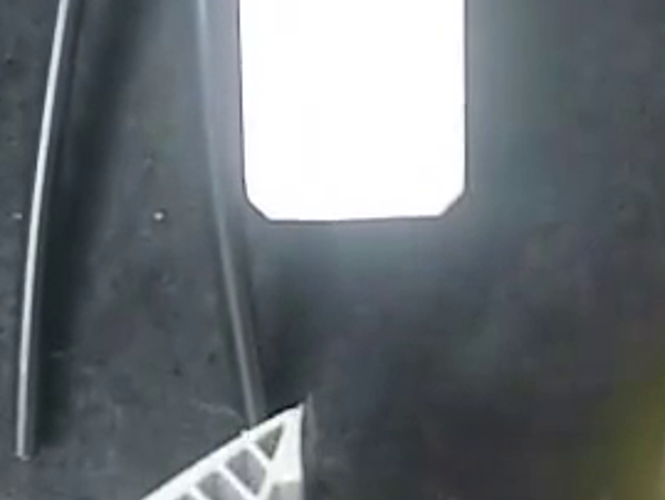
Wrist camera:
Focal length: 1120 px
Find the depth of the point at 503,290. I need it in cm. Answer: 13.6 cm
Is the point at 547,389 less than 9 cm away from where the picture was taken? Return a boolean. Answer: false
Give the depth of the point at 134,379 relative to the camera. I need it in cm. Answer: 14.1 cm
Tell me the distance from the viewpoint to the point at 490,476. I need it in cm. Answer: 13.8 cm
